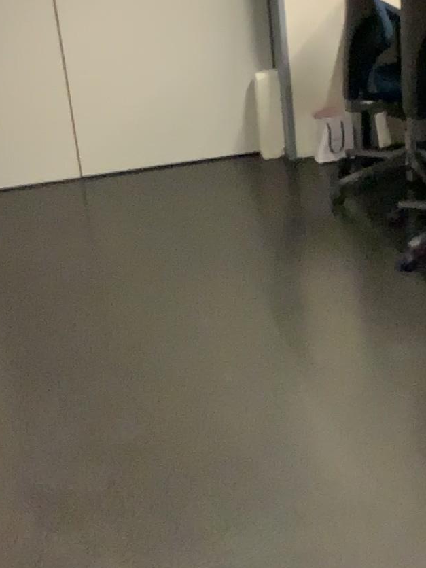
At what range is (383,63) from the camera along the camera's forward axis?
4.11 meters

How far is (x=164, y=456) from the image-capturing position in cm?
273

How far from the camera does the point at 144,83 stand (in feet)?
15.3

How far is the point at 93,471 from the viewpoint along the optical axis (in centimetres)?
270

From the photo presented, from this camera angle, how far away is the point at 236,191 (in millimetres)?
4426

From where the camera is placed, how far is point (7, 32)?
4.47 meters

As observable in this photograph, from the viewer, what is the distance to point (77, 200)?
177 inches

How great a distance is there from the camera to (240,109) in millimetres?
4803

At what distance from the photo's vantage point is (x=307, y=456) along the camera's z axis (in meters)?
2.66
